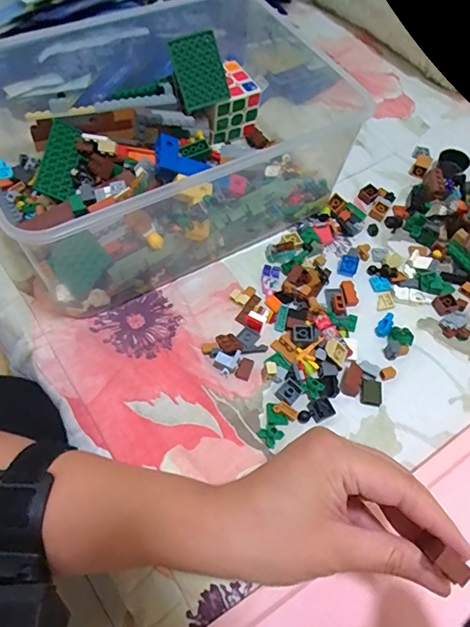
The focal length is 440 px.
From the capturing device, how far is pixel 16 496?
0.23 metres

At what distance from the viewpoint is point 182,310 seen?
1.255 ft

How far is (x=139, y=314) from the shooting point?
1.259ft

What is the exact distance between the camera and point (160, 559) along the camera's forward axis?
0.23m

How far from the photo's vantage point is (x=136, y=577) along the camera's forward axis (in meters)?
0.30

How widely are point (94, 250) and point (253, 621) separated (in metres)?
0.29

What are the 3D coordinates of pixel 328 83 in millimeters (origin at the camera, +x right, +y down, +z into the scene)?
(117, -287, 550)

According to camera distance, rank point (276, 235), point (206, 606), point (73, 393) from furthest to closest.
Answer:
point (276, 235) → point (73, 393) → point (206, 606)

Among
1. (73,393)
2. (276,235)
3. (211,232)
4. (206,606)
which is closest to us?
(206,606)

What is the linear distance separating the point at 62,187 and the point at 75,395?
199 mm

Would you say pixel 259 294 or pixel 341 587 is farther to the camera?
pixel 259 294

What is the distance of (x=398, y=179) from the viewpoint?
503mm

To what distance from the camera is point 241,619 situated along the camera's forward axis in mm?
271

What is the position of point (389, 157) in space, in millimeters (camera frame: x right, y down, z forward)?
(179, -181, 509)

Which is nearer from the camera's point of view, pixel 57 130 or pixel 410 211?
pixel 57 130

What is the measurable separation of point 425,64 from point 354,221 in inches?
10.95

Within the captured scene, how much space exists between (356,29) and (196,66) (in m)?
0.32

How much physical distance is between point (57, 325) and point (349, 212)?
30.5 cm

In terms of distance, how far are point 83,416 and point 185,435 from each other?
79 millimetres

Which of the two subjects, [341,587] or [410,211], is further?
[410,211]

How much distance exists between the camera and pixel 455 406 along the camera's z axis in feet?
1.16

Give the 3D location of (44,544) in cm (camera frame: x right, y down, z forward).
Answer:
(-10.0, 12.1, 23.1)

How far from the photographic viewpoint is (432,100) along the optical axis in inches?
22.09
